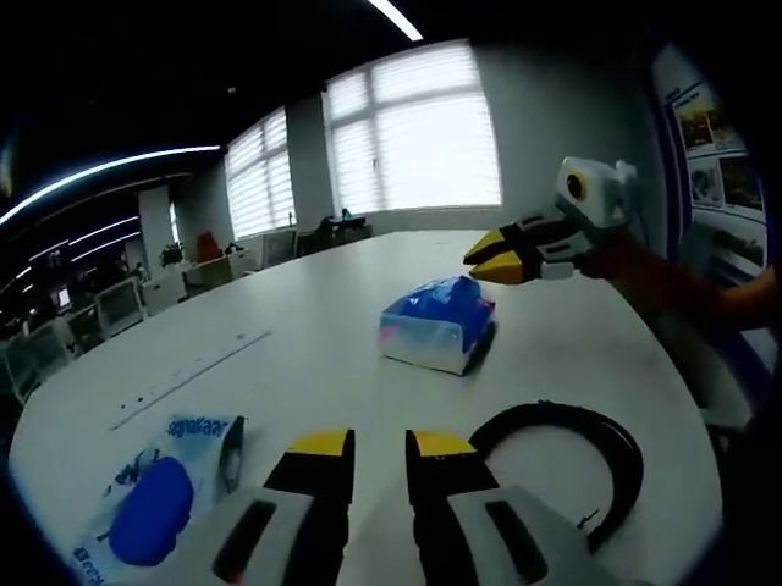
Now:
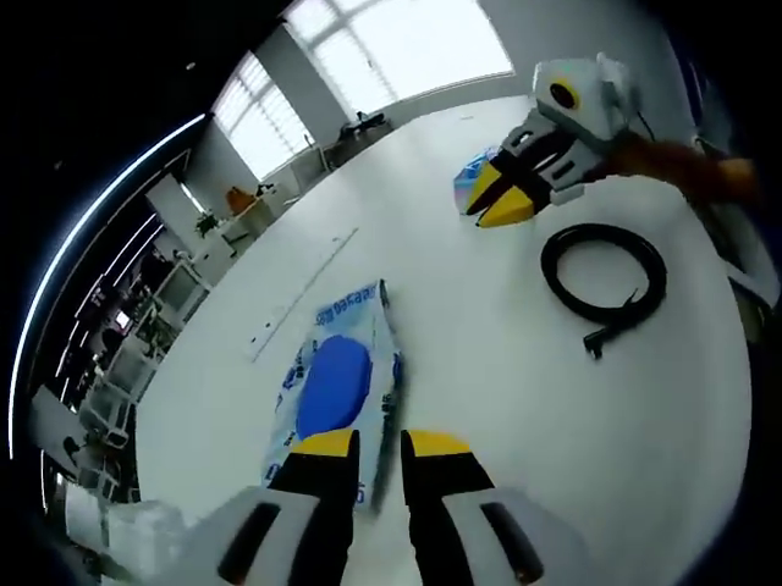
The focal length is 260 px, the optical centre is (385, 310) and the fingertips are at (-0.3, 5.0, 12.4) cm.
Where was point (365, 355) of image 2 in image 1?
[183, 502]
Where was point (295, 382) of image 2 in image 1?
[127, 482]
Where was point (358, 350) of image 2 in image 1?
[185, 491]
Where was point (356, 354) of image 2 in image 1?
[181, 494]
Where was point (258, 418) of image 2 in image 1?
[88, 491]
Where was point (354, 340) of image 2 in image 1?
[188, 475]
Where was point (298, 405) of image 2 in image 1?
[118, 511]
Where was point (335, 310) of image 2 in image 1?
[186, 427]
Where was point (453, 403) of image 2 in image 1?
out of view
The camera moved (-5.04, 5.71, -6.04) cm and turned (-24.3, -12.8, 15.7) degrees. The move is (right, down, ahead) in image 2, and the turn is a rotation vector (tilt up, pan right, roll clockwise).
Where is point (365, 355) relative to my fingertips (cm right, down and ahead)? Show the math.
Same point in image 1: (183, 502)
Lens distortion: too large to triangulate
Depth ~ 21.9 cm
Right of the camera = (x - centre x) * depth / focal length = (365 - 385) * 21.9 / 260 = -1.7 cm
Down from the camera = (y - centre y) * depth / focal length = (355 - 310) * 21.9 / 260 = 3.8 cm
Offset = (right, down, depth) - fingertips = (-1.7, 3.8, 21.9) - (-0.3, 5.0, 12.4) = (-1.4, -1.2, 9.5) cm
Would closing now pinch that exact spot? no
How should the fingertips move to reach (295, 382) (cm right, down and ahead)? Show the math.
Same point in image 1: (127, 482)
Lens distortion: too large to triangulate
Depth ~ 25.2 cm
Right of the camera ~ -9.4 cm
Down from the camera ~ 7.5 cm
Offset = (right, down, depth) - fingertips = (-9.4, 7.5, 25.2) - (-0.3, 5.0, 12.4) = (-9.1, 2.5, 12.8) cm
Would closing now pinch that exact spot? no
